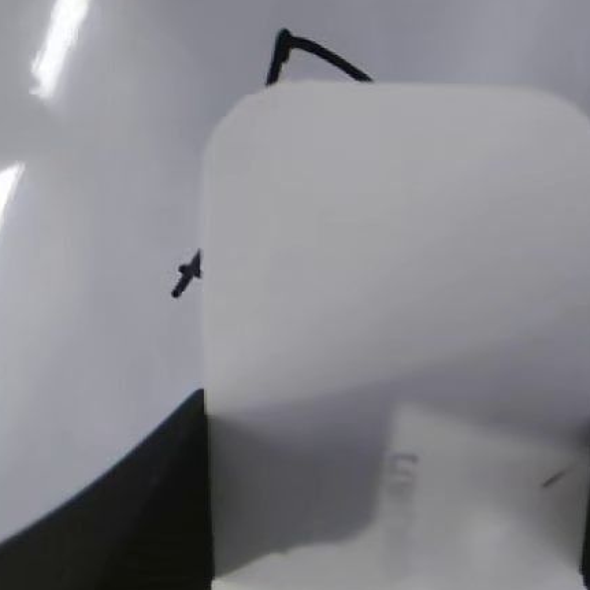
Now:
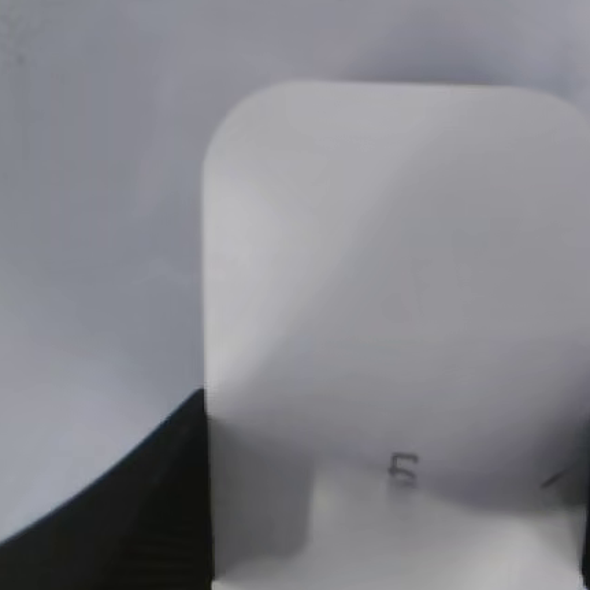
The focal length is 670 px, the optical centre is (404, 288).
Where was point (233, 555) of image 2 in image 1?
moved
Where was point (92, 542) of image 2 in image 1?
on the gripper
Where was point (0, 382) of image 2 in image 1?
[194, 152]
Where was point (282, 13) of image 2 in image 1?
out of view
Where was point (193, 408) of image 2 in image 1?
on the gripper
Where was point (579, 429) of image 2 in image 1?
on the gripper
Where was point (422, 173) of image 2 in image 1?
out of view
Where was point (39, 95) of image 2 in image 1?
out of view
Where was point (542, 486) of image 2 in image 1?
moved
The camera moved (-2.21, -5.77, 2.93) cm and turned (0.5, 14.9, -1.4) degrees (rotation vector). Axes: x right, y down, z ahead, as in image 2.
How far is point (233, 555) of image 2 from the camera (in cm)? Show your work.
In image 1: it moved, so can't triangulate
Depth by eye ≈ 11.0 cm
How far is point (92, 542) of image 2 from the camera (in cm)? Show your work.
In image 1: it moves with the camera, so can't triangulate
Depth by eye ≈ 7.3 cm
